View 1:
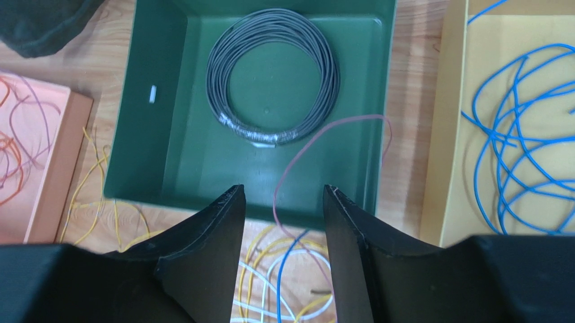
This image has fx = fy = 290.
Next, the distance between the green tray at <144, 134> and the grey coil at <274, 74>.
12.4 cm
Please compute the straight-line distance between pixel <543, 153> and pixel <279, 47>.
22.4 cm
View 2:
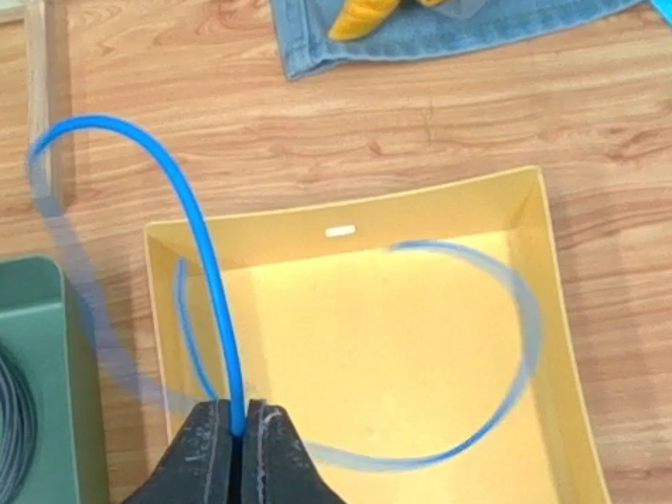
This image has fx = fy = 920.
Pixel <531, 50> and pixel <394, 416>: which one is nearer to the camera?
pixel <394, 416>
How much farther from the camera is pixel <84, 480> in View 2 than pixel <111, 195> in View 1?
17.3 cm
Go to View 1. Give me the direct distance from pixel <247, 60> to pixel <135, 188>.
15.0 cm
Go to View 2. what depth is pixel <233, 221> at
41.8 cm
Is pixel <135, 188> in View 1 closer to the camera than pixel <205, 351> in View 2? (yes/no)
yes
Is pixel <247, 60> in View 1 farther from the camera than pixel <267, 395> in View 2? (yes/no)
no
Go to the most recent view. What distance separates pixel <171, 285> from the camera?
44.2 cm
